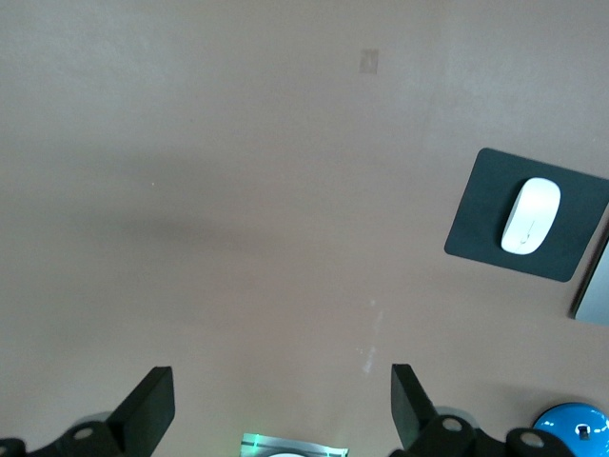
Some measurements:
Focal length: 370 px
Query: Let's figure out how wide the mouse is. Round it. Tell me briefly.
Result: Somewhere near 6 centimeters.
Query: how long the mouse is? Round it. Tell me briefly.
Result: 11 centimeters.
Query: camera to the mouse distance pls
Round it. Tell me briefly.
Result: Maybe 51 centimeters.
